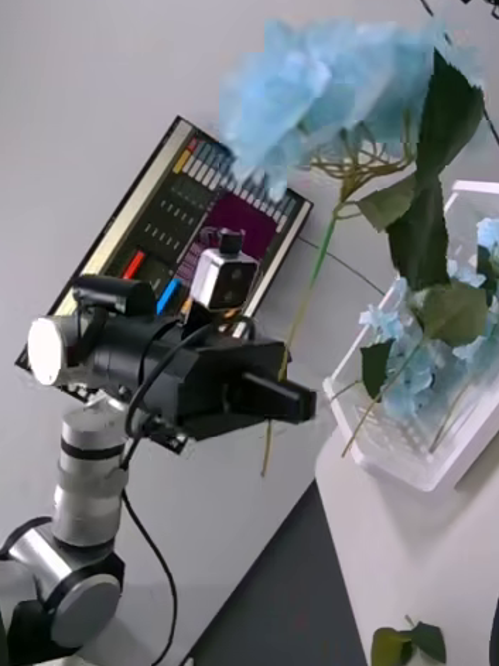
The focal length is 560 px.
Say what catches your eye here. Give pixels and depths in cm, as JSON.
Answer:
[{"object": "monitor", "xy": [205, 218], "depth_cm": 207.7}]

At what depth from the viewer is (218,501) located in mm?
2754

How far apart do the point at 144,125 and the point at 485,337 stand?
6.085ft

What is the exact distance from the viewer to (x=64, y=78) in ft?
6.973

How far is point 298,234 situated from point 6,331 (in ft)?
4.308

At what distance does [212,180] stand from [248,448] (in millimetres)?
1288

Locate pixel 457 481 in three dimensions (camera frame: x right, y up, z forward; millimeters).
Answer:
(236, -169, 639)

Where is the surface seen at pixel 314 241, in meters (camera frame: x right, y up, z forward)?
(0.272, 0.386, 2.336)

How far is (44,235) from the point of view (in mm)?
2271

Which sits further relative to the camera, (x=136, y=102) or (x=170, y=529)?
(x=170, y=529)

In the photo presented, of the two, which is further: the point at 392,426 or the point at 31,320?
the point at 31,320

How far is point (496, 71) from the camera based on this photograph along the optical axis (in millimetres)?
2238

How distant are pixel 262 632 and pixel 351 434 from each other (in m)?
2.202

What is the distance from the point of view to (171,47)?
2.122 m

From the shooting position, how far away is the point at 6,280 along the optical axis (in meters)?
2.301

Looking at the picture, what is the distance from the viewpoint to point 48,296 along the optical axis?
233.2 cm

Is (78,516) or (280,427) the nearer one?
(78,516)

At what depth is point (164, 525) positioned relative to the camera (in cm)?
275.5
